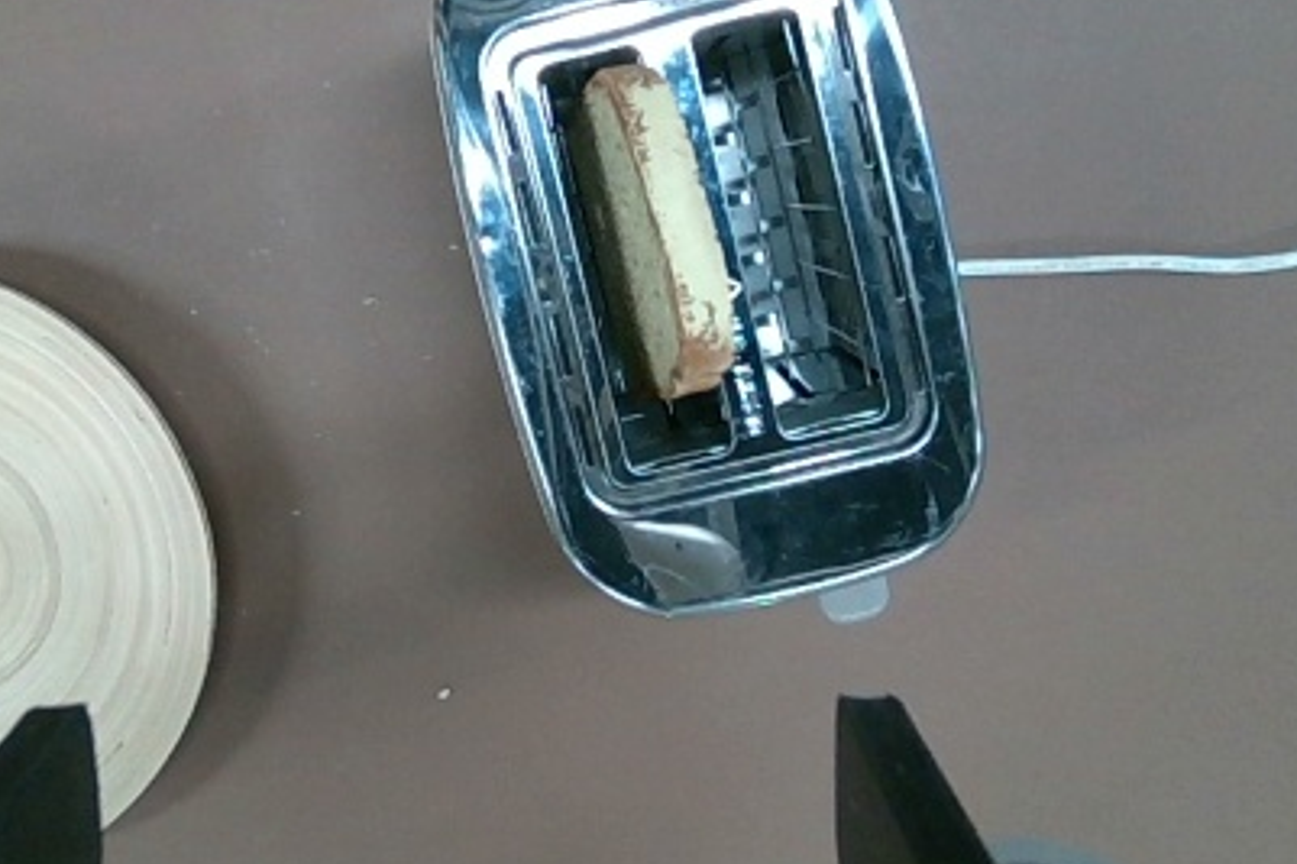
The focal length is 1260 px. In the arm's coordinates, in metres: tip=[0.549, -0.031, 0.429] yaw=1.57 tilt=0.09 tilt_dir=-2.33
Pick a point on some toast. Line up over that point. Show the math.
Toast: pixel (658, 273)
Going straight down, the gripper lands at: (565, 405)
Offset right in the image ≈ 0.031 m
Offset up in the image ≈ 0.045 m
Image right, in the arm's axes = (cos(yaw), sin(yaw)) = (cos(1.57), sin(1.57)) = (0.001, 1.000)
Image up, in the arm's axes = (-sin(yaw), cos(yaw)) = (-1.000, 0.001)
Move = offset right × image right + offset up × image up = 0.031 × (0.001, 1.000) + 0.045 × (-1.000, 0.001) = (-0.045, 0.031) m
Target = tip + move = (0.549, -0.031) + (-0.045, 0.031) = (0.504, 0.000) m
Length of the move = √((-0.045)² + 0.031²) = 0.055 m
Lined up to begin with (within 0.02 m)? 0.055 ≥ 0.02, so no
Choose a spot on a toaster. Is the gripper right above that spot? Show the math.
Toaster: pixel (764, 542)
Going straight down, the gripper lands at: (565, 405)
Offset right in the image ≈ 0.066 m
Offset up in the image ≈ -0.046 m
Image right, in the arm's axes = (cos(yaw), sin(yaw)) = (cos(1.57), sin(1.57)) = (0.001, 1.000)
Image up, in the arm's axes = (-sin(yaw), cos(yaw)) = (-1.000, 0.001)
Move = offset right × image right + offset up × image up = 0.066 × (0.001, 1.000) + (-0.046) × (-1.000, 0.001) = (0.046, 0.066) m
Target = tip + move = (0.549, -0.031) + (0.046, 0.066) = (0.595, 0.035) m
Length of the move = √(0.046² + 0.066²) = 0.080 m
Lined up (within 0.02 m)? 0.080 ≥ 0.02, so no
